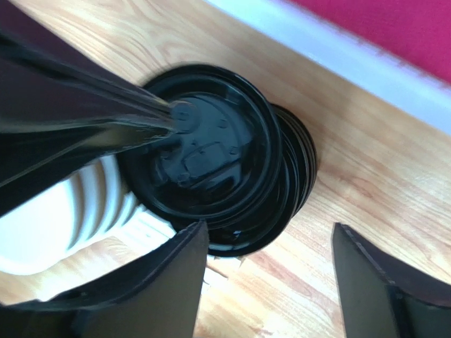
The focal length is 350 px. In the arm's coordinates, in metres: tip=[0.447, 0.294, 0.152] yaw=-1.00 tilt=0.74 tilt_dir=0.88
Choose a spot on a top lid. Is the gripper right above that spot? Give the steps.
Top lid: at (210, 151)
Going straight down, the gripper lands at: (296, 201)
Error right in the picture ≈ -0.048 m
Error up in the picture ≈ 0.029 m
Picture right, in the arm's axes = (cos(yaw), sin(yaw)) = (cos(-1.00), sin(-1.00)) = (0.540, -0.841)
Picture up, in the arm's axes = (-sin(yaw), cos(yaw)) = (0.841, 0.540)
Move = error right × picture right + error up × picture up = -0.048 × (0.540, -0.841) + 0.029 × (0.841, 0.540) = (-0.002, 0.056) m
Target = tip + move = (0.447, 0.294) + (-0.002, 0.056) = (0.445, 0.350) m
Length of the move = √((-0.002)² + 0.056²) = 0.056 m
Lined up (within 0.02 m)? 0.056 ≥ 0.02, so no
